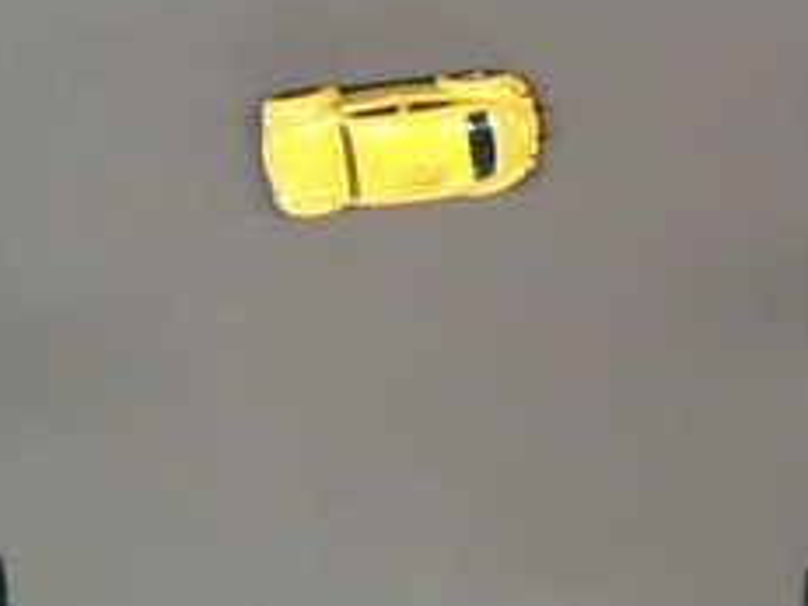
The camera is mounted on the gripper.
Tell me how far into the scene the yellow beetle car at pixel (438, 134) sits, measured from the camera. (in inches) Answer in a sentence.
The depth of the yellow beetle car at pixel (438, 134) is 19.8 in.
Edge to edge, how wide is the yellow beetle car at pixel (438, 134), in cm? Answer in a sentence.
The breadth of the yellow beetle car at pixel (438, 134) is about 4.6 cm.
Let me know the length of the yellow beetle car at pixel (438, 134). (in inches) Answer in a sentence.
End to end, the yellow beetle car at pixel (438, 134) spans about 4.2 in.
